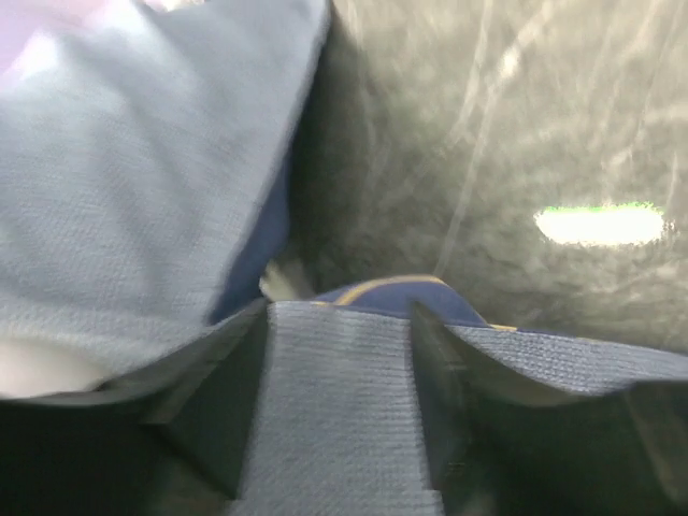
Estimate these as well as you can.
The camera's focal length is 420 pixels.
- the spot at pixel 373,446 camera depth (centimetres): 14.9
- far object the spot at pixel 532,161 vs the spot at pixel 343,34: spot at pixel 343,34
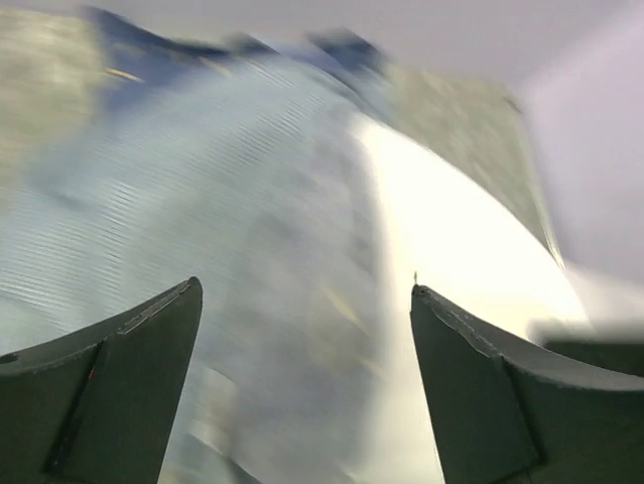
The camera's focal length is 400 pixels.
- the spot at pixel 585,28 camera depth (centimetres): 59.8
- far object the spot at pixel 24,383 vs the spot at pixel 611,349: spot at pixel 611,349
